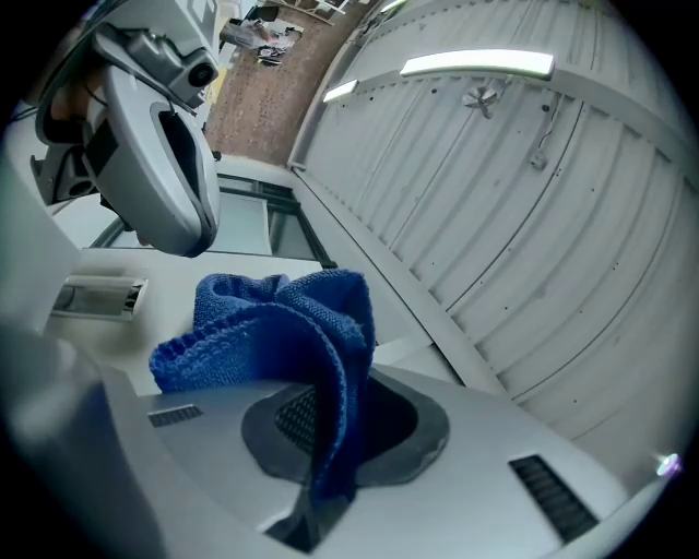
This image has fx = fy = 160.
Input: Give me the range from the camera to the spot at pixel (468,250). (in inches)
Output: 37.1 in.
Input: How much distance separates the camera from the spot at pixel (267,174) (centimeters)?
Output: 300.1 cm.
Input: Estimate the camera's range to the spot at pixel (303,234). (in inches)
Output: 87.7 in.
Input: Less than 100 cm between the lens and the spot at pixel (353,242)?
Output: Nope.
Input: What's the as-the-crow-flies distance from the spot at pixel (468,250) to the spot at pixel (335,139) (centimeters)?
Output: 303.0 cm.
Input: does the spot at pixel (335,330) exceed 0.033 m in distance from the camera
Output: Yep.
